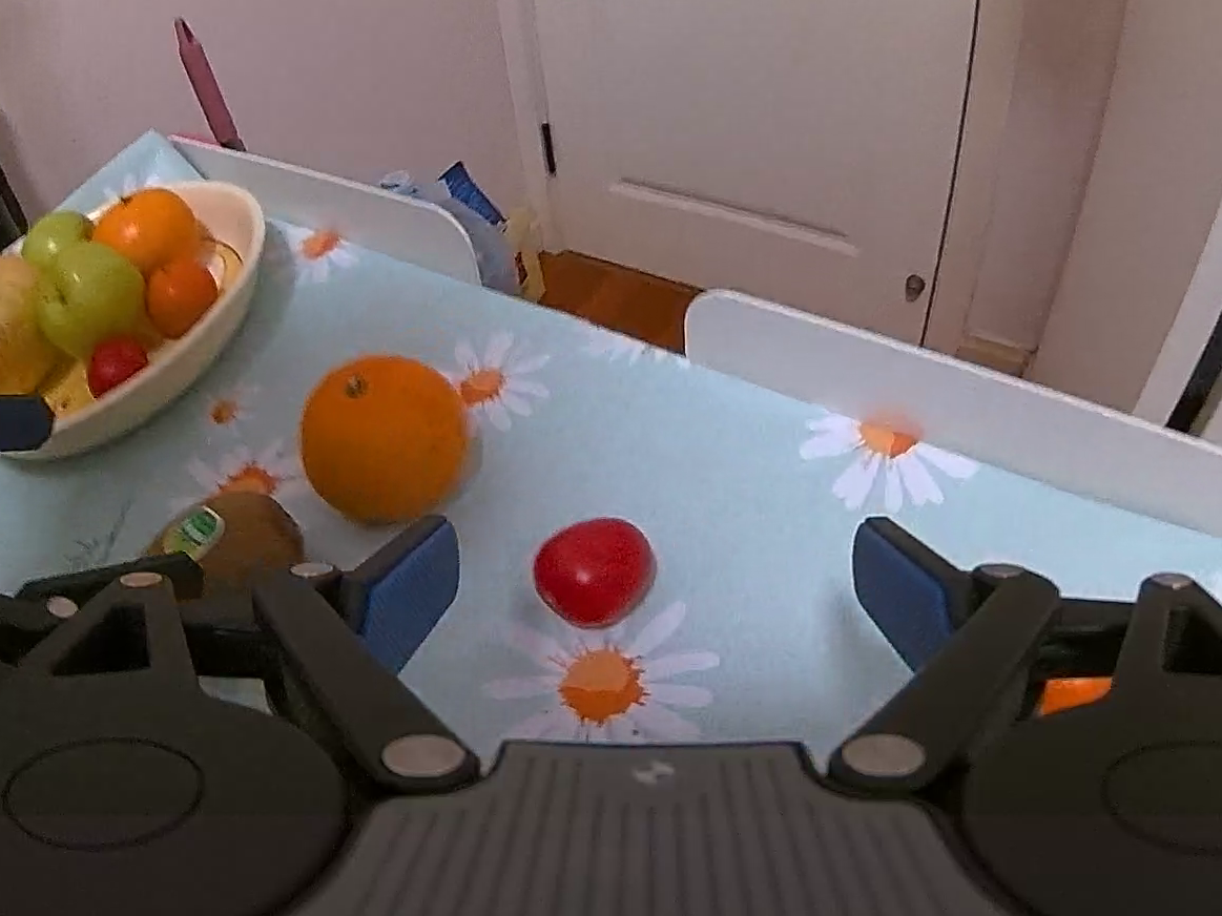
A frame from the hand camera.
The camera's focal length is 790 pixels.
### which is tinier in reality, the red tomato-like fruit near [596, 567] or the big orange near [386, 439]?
the red tomato-like fruit

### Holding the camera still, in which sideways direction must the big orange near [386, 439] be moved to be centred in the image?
right

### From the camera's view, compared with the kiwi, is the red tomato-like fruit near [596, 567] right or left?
right

